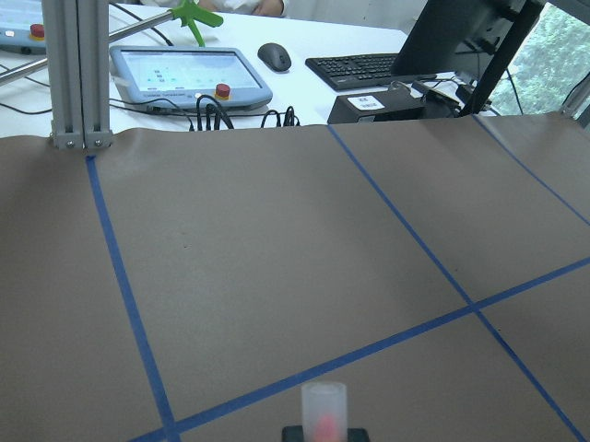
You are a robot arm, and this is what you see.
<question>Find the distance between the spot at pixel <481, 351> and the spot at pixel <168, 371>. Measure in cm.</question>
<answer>35.8 centimeters</answer>
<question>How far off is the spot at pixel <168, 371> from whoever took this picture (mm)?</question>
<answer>388 millimeters</answer>
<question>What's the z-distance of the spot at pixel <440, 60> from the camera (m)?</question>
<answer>0.980 meters</answer>
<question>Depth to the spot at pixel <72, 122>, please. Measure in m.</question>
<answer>0.521 meters</answer>
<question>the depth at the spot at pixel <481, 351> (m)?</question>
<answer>0.508 meters</answer>
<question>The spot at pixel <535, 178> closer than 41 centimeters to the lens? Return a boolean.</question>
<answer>false</answer>
